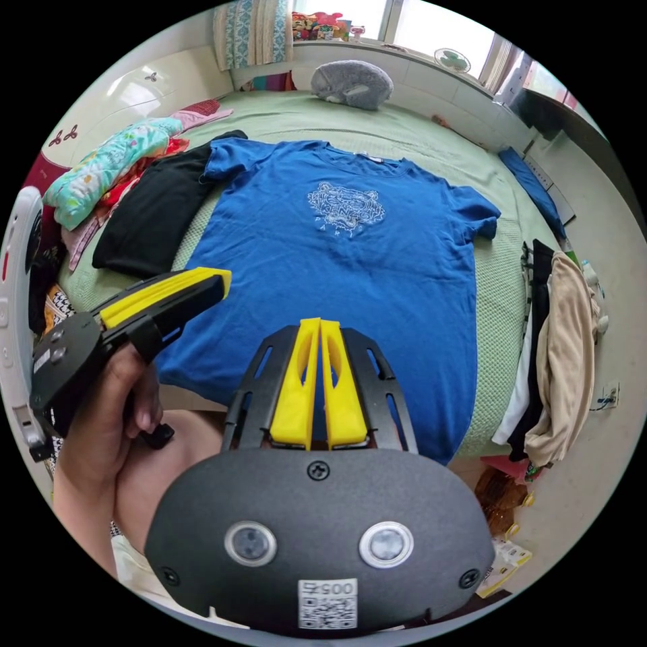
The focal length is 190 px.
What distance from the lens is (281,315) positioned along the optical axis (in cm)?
20.2

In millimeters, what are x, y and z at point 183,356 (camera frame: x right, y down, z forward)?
(-177, 36, 193)

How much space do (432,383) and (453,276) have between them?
0.146 m

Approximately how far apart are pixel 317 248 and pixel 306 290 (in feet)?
0.197

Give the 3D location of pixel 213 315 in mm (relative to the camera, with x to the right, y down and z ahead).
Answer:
(-134, -14, 200)

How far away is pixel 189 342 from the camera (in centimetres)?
19.5

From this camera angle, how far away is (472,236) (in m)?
0.220

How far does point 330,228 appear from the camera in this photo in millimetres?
231

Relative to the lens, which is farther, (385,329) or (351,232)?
(351,232)

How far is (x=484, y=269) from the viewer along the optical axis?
0.739ft

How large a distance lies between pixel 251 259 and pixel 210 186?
0.178 m

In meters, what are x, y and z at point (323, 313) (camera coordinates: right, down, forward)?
(-0.003, -0.016, 0.204)

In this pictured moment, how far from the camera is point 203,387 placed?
7.78 inches

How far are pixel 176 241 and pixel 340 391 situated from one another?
0.997 feet

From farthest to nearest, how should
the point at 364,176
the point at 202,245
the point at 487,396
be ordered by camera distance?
the point at 364,176
the point at 202,245
the point at 487,396

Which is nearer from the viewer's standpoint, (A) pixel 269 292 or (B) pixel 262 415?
(B) pixel 262 415

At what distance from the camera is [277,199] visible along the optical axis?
0.241 metres

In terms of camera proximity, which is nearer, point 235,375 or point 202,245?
point 235,375

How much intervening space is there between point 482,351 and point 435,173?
39.5 cm

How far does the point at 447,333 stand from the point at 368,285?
0.112 metres

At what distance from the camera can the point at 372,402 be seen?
0.227 feet

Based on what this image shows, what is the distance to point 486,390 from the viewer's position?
185mm

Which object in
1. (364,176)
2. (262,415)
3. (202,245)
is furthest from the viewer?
(364,176)
